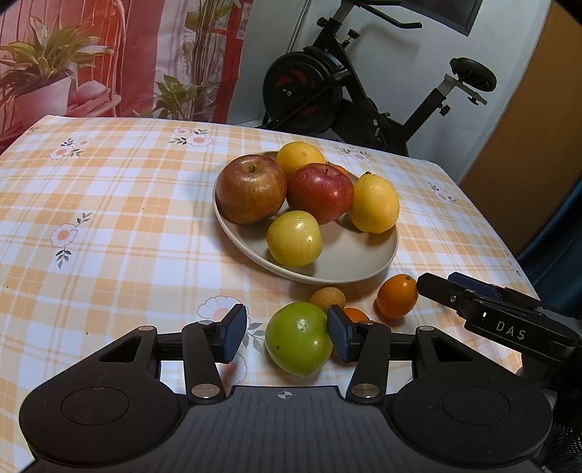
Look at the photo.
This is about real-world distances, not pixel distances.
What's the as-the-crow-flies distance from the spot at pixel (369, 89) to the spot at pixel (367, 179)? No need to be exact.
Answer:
131 centimetres
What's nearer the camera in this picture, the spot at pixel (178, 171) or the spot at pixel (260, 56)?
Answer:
The spot at pixel (178, 171)
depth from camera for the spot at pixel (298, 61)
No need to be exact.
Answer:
112 centimetres
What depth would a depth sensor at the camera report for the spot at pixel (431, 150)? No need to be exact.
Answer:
122 centimetres
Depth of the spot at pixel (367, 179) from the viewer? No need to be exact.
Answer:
27 centimetres
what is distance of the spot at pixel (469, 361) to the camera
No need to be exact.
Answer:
6 centimetres
